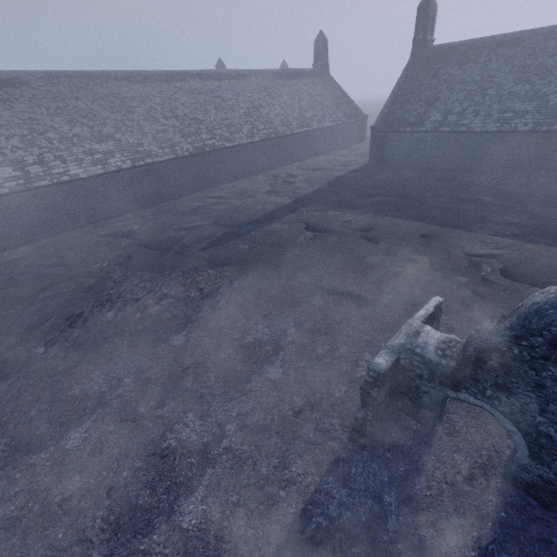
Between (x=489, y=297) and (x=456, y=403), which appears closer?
(x=456, y=403)

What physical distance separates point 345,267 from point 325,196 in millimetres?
9936

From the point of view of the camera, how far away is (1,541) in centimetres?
514

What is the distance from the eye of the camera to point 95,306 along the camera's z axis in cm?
1105

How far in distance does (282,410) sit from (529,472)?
14.6ft

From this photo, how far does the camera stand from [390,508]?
511cm

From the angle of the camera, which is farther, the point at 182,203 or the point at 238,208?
the point at 182,203

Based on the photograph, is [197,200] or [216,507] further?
[197,200]

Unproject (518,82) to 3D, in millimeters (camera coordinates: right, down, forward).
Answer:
(17630, -14417, 21454)

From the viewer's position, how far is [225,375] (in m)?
7.81

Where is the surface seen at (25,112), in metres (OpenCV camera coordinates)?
(-16.03, -10.55, 18.40)

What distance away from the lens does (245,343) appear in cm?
877

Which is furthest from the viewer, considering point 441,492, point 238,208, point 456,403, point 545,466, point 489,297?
point 238,208

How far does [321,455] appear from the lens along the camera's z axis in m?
5.94

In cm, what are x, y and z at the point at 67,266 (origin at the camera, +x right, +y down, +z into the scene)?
(-1021, -62, 1423)

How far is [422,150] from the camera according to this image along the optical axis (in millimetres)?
25175

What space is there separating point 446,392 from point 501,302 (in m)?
5.81

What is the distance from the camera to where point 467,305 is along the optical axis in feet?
31.0

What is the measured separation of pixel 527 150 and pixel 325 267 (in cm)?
1975

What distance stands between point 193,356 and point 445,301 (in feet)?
26.8

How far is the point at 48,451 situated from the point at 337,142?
127 feet

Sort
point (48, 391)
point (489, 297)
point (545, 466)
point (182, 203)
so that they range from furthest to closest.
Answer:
point (182, 203)
point (489, 297)
point (48, 391)
point (545, 466)

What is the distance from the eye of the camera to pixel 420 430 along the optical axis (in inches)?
244
